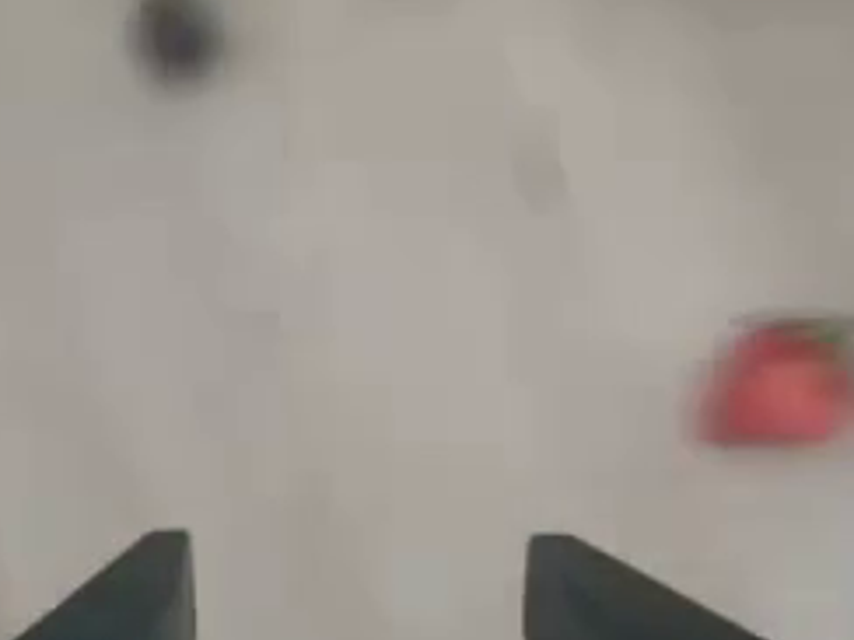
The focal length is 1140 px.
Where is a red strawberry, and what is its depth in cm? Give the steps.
Position in the image: (782, 400)
Endpoints: (784, 323), (784, 445)
Size in the image = 445 - 323 = 122 px
Physical size ≈ 3.2 cm
Distance = focal length * physical size / size in the image = 1140 * 3.2 / 122 = 29.9 cm
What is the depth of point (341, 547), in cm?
31.7
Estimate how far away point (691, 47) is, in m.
0.32
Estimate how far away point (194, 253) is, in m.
0.35
